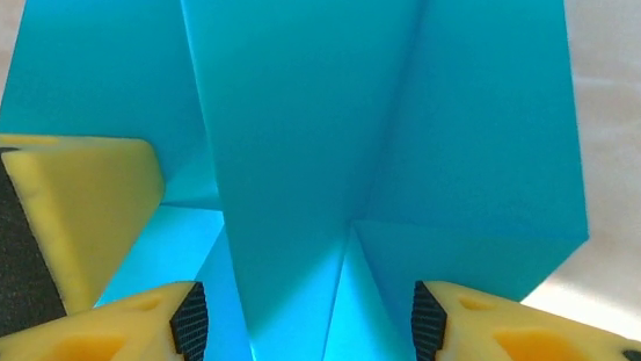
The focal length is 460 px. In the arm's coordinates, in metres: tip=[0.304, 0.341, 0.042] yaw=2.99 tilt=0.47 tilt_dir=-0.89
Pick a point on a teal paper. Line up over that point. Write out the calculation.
Teal paper: at (326, 26)
Spot straight below the gripper: (334, 269)
Gap right in the picture ~ 0.000 m
Gap up in the picture ~ 0.056 m
Picture right, in the arm's axes = (cos(yaw), sin(yaw)) = (cos(2.99), sin(2.99)) = (-0.989, 0.151)
Picture up, in the arm's axes = (-sin(yaw), cos(yaw)) = (-0.151, -0.989)
Move = gap right * picture right + gap up * picture up = 0.000 * (-0.989, 0.151) + 0.056 * (-0.151, -0.989) = (-0.008, -0.055) m
New position = tip + move = (0.304, 0.341) + (-0.008, -0.055) = (0.296, 0.286) m
Length of the move = sqrt((-0.008)**2 + (-0.055)**2) = 0.056 m
Already lined up (within 0.02 m)? 0.056 >= 0.02, so no
